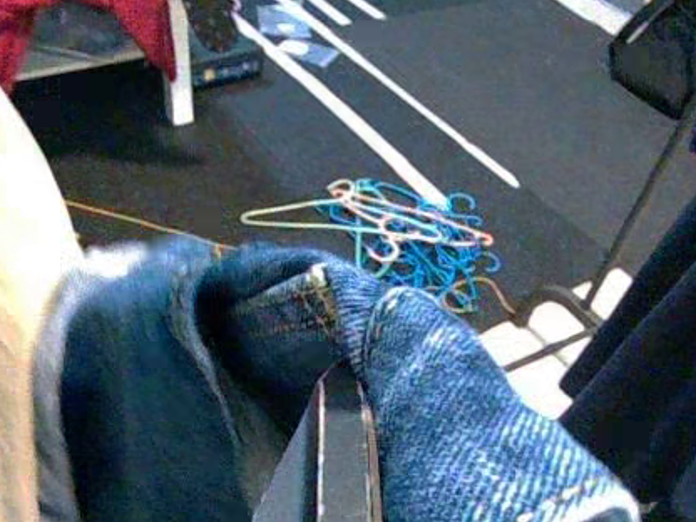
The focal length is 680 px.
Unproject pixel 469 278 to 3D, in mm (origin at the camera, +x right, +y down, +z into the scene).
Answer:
(221, 34, 1256)

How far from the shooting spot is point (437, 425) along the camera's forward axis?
79 mm

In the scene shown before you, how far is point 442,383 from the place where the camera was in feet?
0.281

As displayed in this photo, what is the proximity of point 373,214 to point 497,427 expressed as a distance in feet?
4.162

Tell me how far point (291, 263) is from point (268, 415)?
3.0cm

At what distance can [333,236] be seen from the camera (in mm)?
1281

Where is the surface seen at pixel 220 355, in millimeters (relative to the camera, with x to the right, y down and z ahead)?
(-24, 18, 129)

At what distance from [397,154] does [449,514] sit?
1474 millimetres

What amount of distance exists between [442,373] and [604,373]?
547 mm

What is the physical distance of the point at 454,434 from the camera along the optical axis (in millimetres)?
77

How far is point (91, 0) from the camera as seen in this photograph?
106.0cm

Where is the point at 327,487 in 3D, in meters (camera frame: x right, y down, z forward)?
(-0.002, 0.026, 0.077)

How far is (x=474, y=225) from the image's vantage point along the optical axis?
54.25 inches

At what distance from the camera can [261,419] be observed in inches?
5.06

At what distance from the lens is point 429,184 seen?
145.4 cm

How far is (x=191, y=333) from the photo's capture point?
0.416 feet

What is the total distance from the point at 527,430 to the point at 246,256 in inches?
2.59

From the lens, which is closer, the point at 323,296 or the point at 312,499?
the point at 312,499

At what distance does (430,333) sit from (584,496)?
0.107 ft
